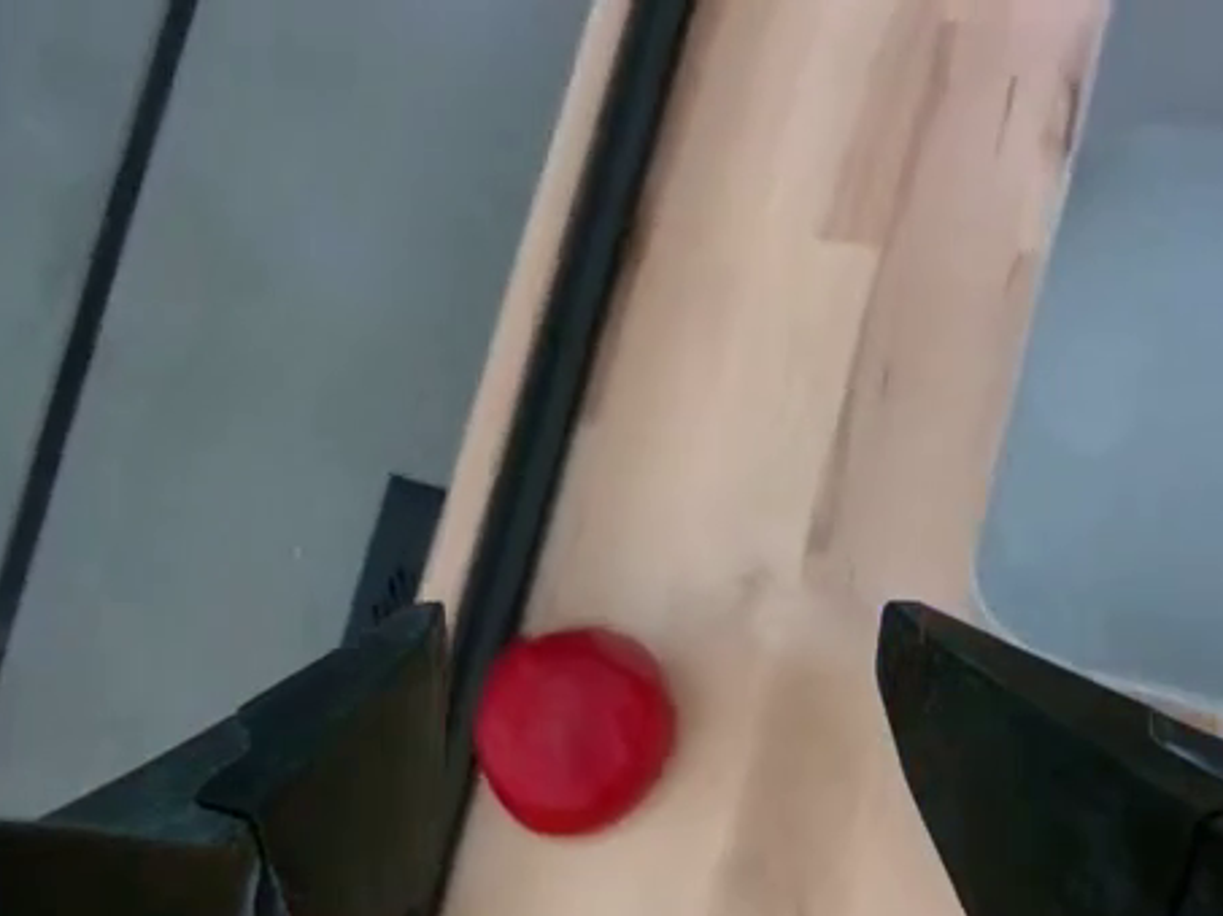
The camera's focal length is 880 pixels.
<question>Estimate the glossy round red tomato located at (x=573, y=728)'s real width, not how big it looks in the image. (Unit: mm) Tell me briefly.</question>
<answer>Maybe 63 mm.</answer>
